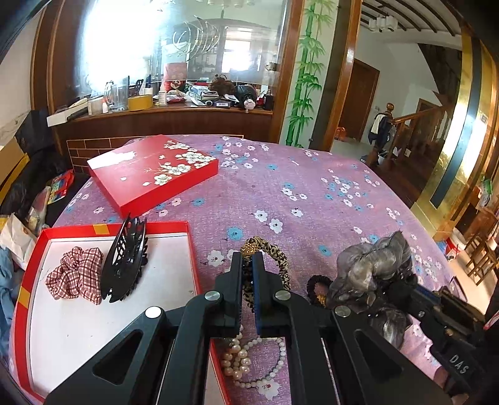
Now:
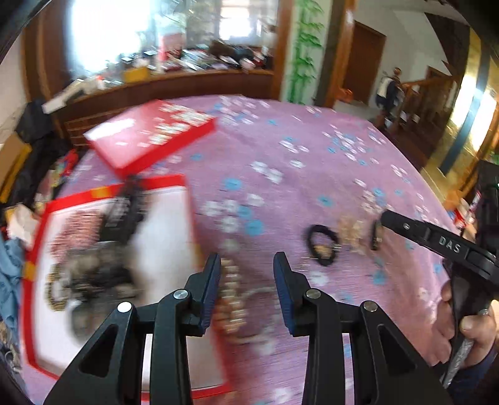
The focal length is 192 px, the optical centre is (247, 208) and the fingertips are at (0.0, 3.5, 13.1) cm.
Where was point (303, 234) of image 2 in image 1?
[303, 284]
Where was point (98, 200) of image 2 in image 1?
[97, 237]
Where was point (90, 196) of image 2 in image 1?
[89, 231]
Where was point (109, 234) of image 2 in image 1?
[109, 275]
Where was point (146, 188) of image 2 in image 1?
[149, 231]
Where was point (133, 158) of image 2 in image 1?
[134, 196]
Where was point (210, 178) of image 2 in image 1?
[212, 226]
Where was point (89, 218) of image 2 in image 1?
[88, 256]
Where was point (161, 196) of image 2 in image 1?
[164, 241]
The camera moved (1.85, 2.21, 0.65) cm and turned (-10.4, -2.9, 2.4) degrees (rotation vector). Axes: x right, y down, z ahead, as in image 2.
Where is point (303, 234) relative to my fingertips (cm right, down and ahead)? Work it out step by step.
Match in image 1: (303, 284)
Lens distortion: too large to triangulate
Depth by eye ≈ 24.0 cm
Right of the camera = (x - centre x) · depth / focal length = (303 - 247) · 24.0 / 192 = 7.0 cm
Down from the camera = (y - centre y) · depth / focal length = (234 - 208) · 24.0 / 192 = 3.2 cm
From the fingertips = (right, down, depth) - fingertips = (7.0, 3.2, 24.0) - (0.0, 3.5, 13.1) = (7.0, -0.3, 10.9) cm
Would the fingertips close on that exact spot? no
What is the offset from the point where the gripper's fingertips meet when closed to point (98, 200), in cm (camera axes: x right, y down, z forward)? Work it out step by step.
Match in image 1: (97, 237)
Lens distortion: too large to triangulate
Depth by eye ≈ 23.0 cm
Right of the camera ≈ -23.0 cm
Down from the camera ≈ -1.2 cm
From the fingertips = (right, down, depth) - fingertips = (-23.0, -1.2, 23.0) - (0.0, 3.5, 13.1) = (-23.0, -4.7, 9.9) cm
Would the fingertips close on that exact spot? no
